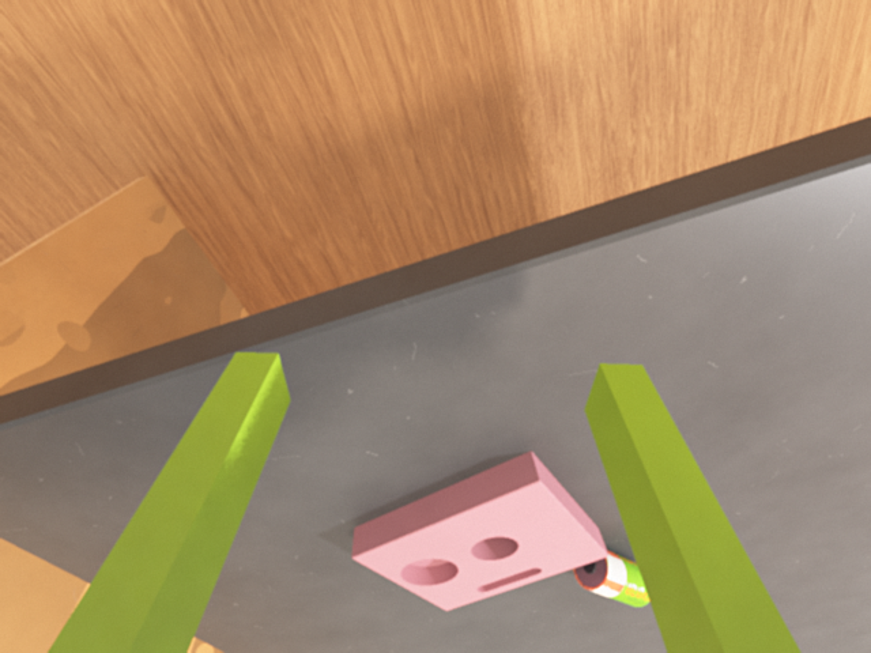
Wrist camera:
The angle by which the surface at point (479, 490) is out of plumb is 0°.
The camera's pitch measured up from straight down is 37°.
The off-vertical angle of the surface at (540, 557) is 90°.
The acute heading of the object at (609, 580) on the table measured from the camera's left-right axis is 40°.
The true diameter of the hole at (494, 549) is 1 inch.
